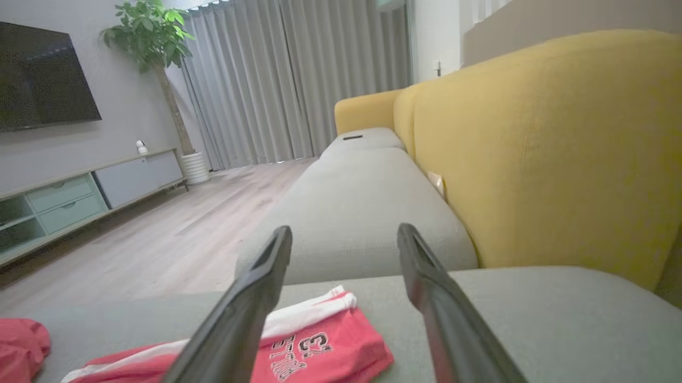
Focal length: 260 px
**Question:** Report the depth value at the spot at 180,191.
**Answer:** 2.981 metres

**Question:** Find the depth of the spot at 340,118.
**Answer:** 2.742 metres

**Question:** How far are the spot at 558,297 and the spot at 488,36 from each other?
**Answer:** 1.252 metres

